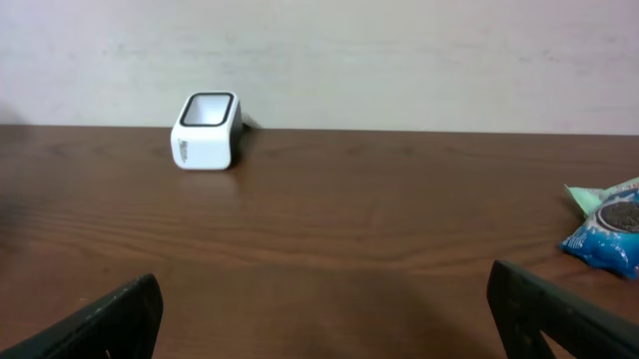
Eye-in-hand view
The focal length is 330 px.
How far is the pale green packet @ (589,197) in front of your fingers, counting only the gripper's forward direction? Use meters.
0.261 meters
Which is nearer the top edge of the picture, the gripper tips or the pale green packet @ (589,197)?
the pale green packet @ (589,197)
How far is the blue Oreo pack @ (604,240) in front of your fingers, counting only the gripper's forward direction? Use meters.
0.188 meters
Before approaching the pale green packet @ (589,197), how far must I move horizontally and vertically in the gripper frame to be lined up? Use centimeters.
right by 31.6 centimeters; down by 10.5 centimeters
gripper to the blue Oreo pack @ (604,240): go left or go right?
right
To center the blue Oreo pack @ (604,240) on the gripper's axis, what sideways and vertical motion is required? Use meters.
right by 0.278 meters; down by 0.113 meters
